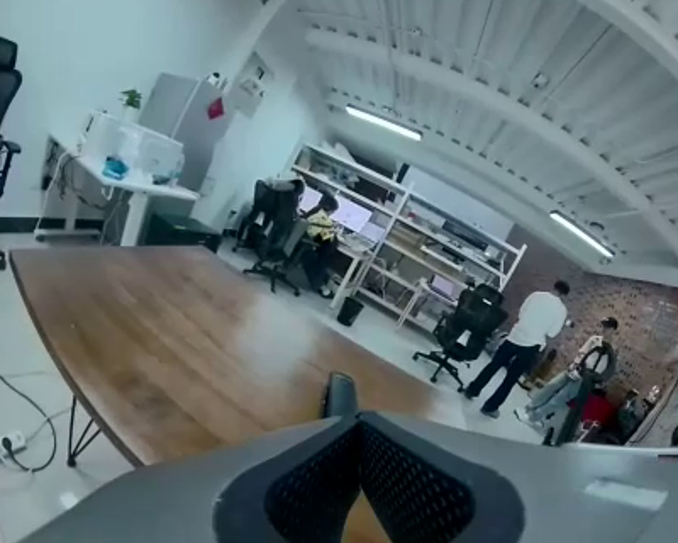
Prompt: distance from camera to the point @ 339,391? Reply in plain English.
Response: Its depth is about 0.39 meters.

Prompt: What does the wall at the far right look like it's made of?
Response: It looks like brick.

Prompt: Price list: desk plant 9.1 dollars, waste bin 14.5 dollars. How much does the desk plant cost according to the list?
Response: 9.1 dollars

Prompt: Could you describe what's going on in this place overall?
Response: This is a tilted, wide-angle view of an indoor workspace with a large table in the foreground and a dark gripper at the bottom edge. Farther back, someone sits near desks with monitors and tall white shelves, while two people are near a brick-patterned wall on the right. Long lights hang below a ribbed white ceiling.

